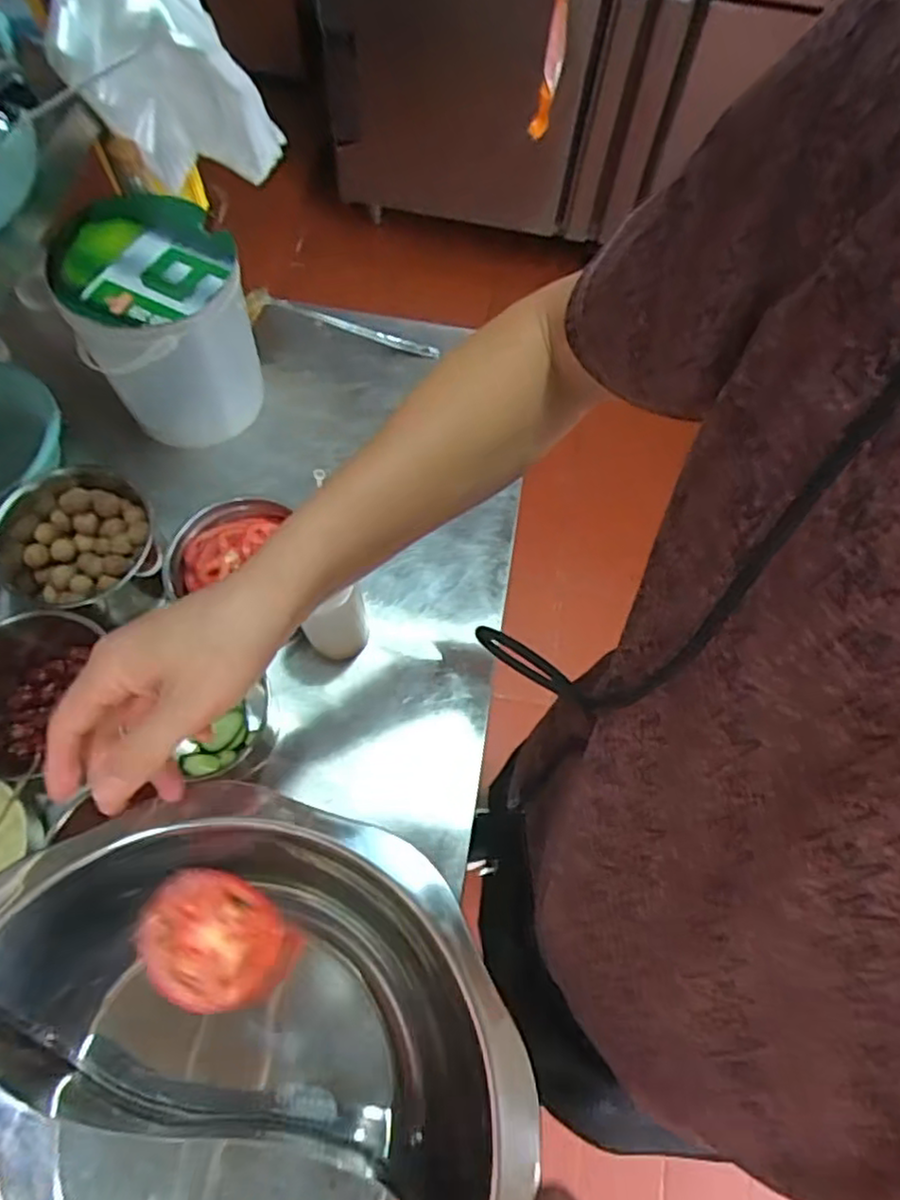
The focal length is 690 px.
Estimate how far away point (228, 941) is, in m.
0.440
